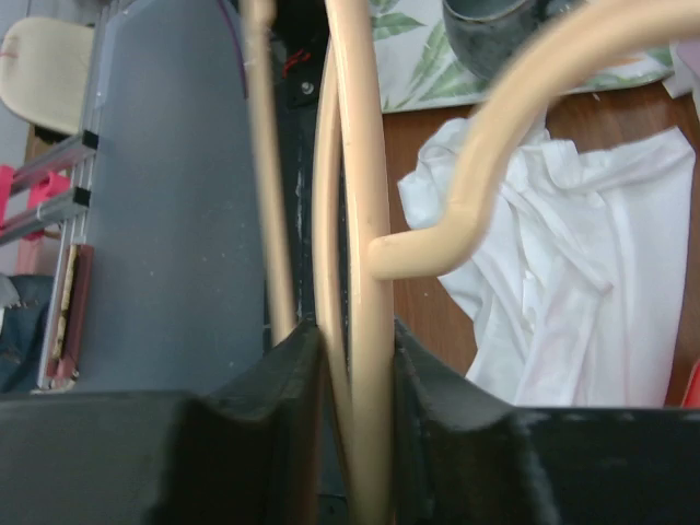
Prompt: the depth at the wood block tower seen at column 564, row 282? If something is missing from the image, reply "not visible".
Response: not visible

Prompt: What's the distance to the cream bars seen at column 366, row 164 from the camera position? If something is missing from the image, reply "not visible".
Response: 0.101 meters

